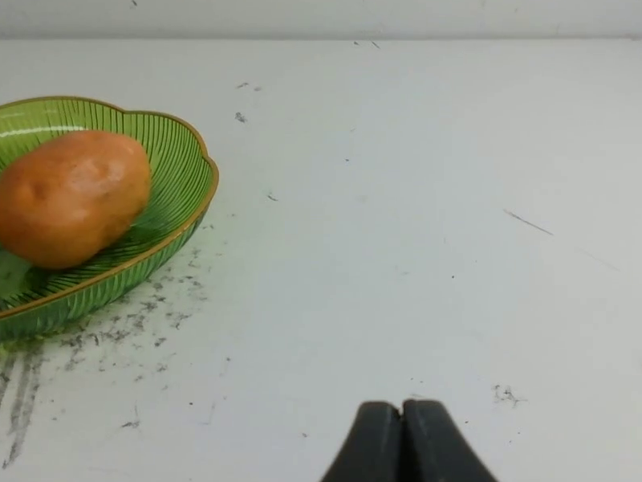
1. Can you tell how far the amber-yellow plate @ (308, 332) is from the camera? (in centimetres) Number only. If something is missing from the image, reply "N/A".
N/A
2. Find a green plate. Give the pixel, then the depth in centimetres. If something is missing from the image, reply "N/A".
(50, 305), 33.0 cm
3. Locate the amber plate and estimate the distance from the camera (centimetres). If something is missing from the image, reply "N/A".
N/A
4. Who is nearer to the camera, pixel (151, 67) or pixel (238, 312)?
pixel (238, 312)
